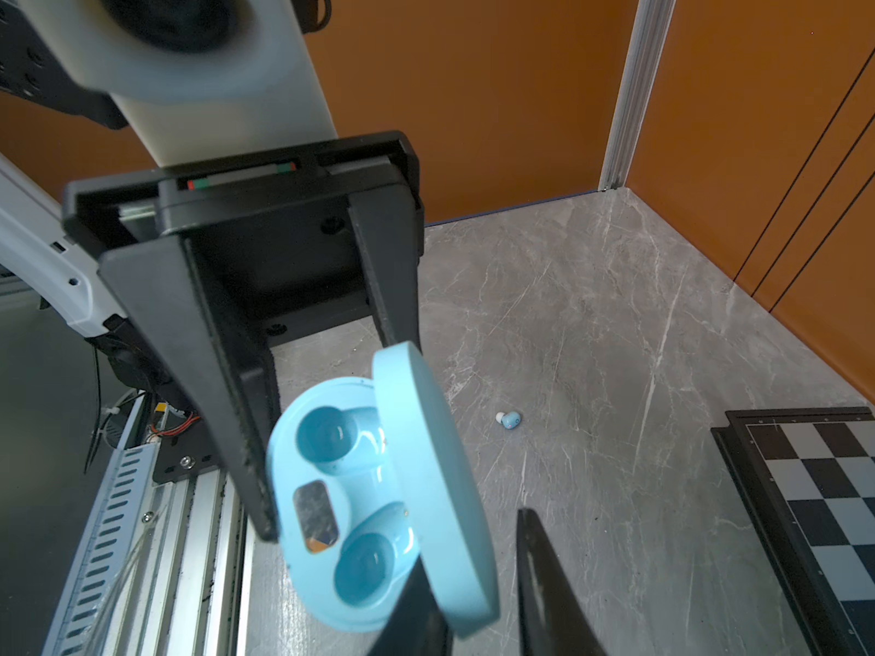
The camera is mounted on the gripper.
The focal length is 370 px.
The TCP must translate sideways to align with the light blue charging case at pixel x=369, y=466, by 3.0 cm to the left.
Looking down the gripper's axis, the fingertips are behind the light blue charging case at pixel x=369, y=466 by 0.9 cm.
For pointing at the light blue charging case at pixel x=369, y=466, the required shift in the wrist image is up.
